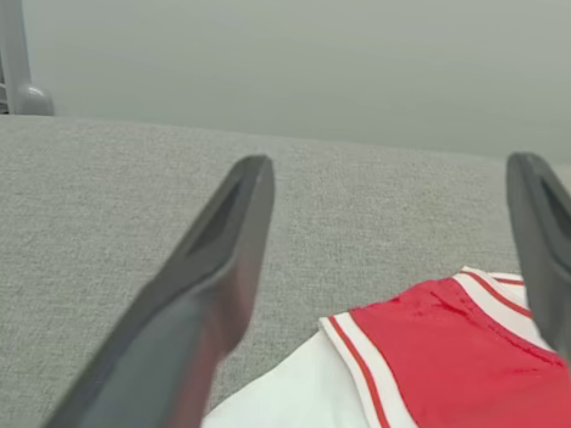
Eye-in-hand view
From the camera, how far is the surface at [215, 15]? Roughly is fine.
That's 63 cm.
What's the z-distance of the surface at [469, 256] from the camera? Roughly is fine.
That's 35 cm.
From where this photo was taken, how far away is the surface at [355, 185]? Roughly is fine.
It's 40 cm away.
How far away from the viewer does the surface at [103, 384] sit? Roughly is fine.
Maybe 7 cm.
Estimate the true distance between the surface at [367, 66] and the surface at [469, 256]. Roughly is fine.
Just about 36 cm.
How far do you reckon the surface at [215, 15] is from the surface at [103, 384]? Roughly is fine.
About 61 cm.
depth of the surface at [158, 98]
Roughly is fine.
I'd say 70 cm.
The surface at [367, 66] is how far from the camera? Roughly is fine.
Somewhere near 65 cm.
